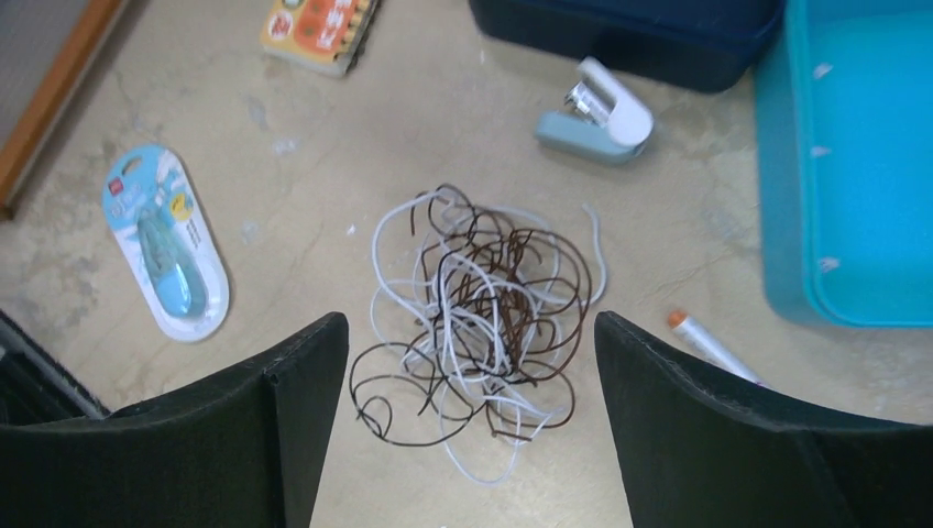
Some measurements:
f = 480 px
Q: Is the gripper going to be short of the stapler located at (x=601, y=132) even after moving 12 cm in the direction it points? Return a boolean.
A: True
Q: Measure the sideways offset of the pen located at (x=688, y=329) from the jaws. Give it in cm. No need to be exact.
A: right: 13
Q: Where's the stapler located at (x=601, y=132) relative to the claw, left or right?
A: right
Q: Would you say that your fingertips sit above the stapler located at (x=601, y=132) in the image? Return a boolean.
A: False
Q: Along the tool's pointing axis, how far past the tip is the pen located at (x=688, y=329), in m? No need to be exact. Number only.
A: 0.07
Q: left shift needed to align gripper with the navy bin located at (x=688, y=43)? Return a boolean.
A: False
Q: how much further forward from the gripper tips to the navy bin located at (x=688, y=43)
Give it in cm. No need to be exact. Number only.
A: 17
